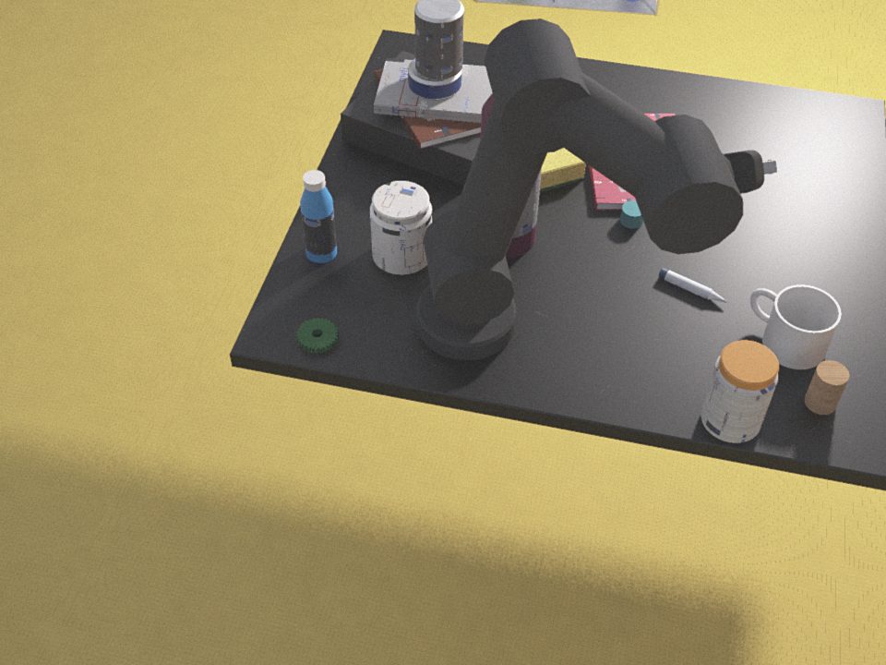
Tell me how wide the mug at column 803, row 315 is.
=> 0.10 m
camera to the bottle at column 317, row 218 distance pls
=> 1.58 m
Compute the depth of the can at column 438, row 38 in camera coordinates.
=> 1.68 m
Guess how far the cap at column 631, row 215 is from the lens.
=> 1.68 m
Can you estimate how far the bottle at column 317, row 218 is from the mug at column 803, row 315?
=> 0.69 m
